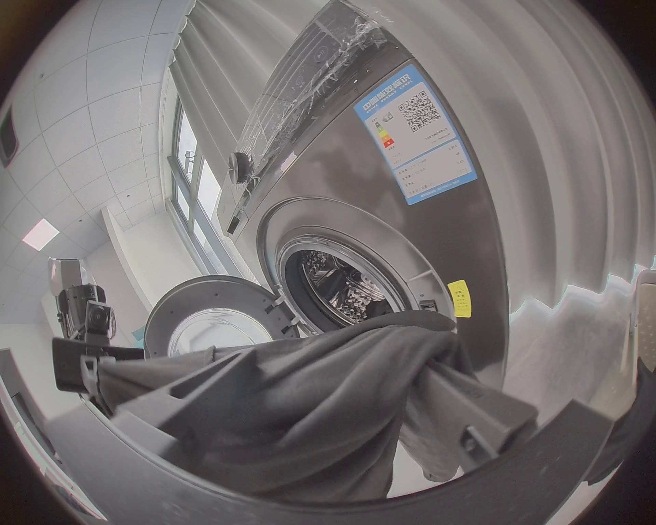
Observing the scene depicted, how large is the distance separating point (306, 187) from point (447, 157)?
0.544 feet

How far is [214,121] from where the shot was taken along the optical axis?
79.9cm

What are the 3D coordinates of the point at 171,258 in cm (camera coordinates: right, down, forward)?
(-312.1, -9.4, 279.6)

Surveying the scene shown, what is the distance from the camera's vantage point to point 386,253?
21.3 cm

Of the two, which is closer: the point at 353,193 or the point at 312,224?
the point at 353,193

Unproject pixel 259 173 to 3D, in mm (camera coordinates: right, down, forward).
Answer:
(-110, -141, 252)

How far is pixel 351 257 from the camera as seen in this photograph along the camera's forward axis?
248 mm

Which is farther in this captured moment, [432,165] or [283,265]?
[283,265]

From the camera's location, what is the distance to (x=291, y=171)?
220 mm

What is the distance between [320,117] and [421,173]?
0.388 feet

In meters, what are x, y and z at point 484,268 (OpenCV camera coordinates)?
(0.152, 0.005, 0.139)

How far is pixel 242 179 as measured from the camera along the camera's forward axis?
0.918 ft

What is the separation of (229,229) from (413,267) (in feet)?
1.531

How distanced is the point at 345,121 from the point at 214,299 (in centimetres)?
46.1

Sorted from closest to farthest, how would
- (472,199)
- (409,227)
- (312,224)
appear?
(472,199)
(409,227)
(312,224)

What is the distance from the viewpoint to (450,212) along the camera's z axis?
0.448 ft

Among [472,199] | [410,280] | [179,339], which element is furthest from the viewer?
[179,339]

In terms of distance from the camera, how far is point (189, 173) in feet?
6.067

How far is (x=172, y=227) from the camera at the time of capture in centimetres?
289.2

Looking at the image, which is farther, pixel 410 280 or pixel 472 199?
pixel 410 280

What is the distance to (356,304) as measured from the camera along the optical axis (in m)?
0.631

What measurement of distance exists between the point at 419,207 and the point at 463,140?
0.071m

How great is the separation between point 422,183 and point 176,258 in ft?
13.570
